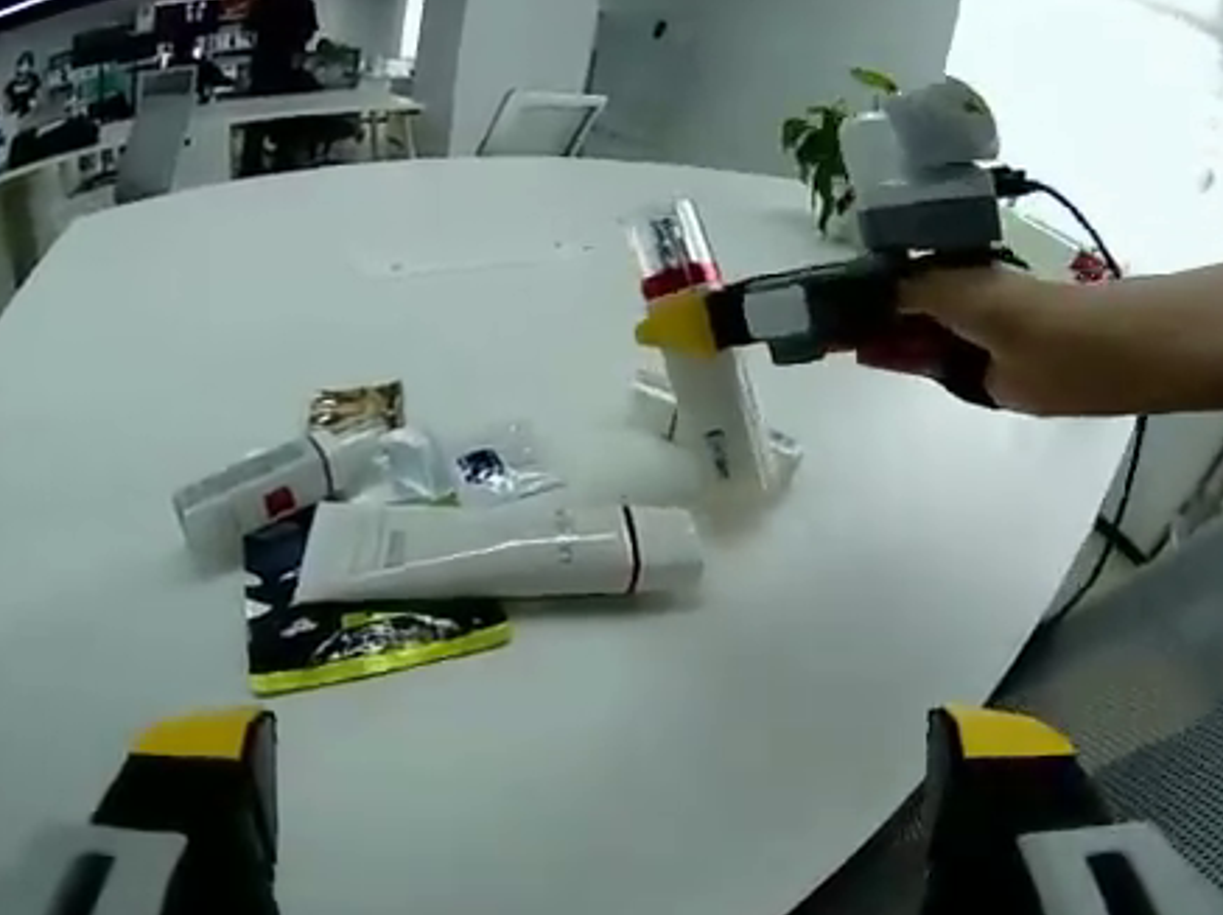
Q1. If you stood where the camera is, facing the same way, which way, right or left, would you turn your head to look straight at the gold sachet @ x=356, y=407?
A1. left

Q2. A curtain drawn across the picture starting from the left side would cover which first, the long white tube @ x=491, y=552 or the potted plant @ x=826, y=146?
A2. the long white tube

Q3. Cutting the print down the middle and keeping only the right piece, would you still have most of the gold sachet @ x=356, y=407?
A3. no

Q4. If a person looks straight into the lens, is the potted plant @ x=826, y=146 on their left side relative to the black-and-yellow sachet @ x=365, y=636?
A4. yes

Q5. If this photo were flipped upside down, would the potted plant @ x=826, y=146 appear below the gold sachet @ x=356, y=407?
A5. yes

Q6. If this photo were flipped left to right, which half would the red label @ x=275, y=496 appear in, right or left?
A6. right

